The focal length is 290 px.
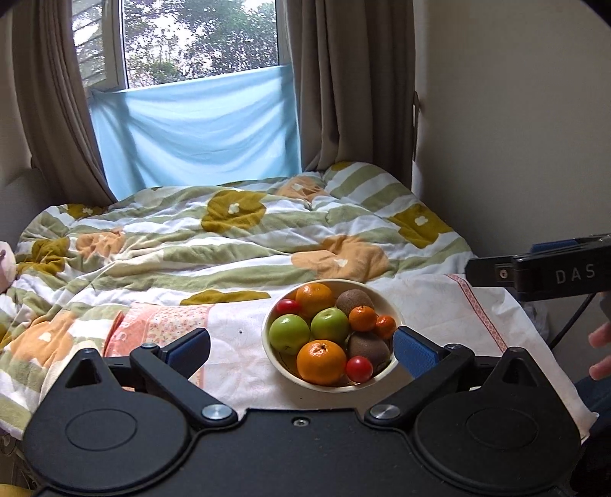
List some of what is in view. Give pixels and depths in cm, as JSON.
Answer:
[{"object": "cream bowl", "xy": [395, 312], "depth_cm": 40.3}, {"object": "white floral cloth", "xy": [439, 305], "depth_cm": 45.0}]

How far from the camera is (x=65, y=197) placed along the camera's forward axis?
1.191 meters

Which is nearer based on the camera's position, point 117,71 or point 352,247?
point 352,247

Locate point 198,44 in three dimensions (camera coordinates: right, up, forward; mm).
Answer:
(-552, 1174, 1106)

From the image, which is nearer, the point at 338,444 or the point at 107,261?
the point at 338,444

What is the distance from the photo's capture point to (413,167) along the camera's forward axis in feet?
4.718

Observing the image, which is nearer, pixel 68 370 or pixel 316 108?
pixel 68 370

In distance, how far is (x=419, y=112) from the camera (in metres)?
1.247

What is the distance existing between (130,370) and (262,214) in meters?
0.937

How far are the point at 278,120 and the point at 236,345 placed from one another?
4.483 ft

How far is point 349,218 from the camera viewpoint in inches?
38.29

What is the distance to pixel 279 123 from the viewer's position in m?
1.434

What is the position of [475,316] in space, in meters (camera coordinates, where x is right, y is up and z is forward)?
(0.299, -0.088, 0.421)

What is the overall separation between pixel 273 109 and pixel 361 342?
1.415 m

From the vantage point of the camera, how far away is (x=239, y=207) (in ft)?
3.427

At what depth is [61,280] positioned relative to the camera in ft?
2.575

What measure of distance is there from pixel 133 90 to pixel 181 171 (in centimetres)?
58.1

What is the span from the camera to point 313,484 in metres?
0.041
